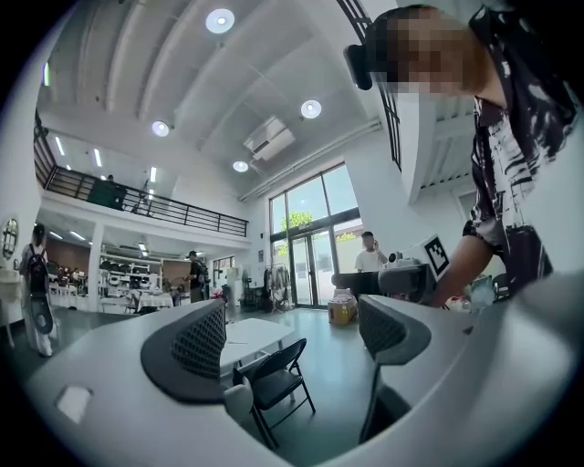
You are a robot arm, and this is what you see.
[INFO] lens-to-pixel 246,175 distance: 6.32 m
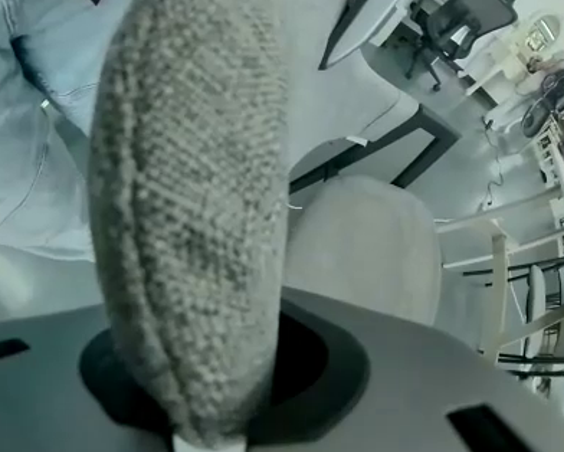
[INFO] lens-to-pixel 406,72 distance: 1.63 m
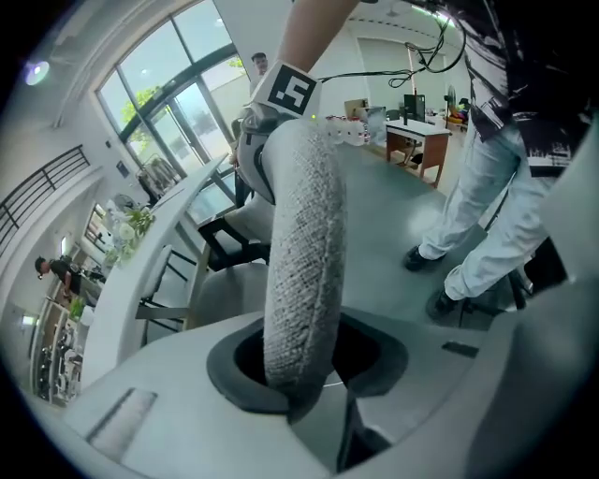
[INFO] lens-to-pixel 417,273 distance: 0.71 m
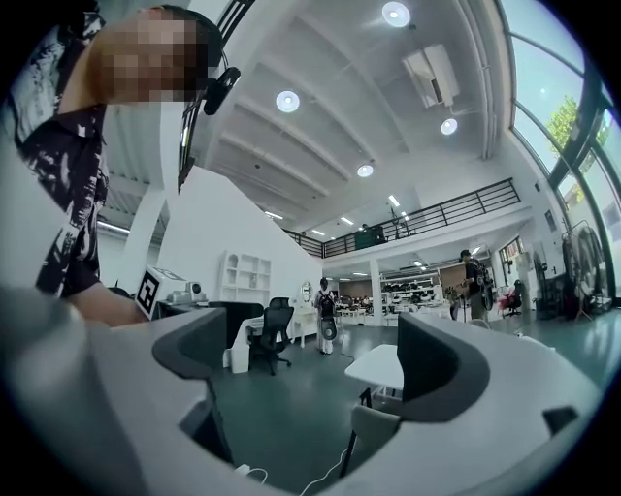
[INFO] lens-to-pixel 392,159 distance: 5.24 m
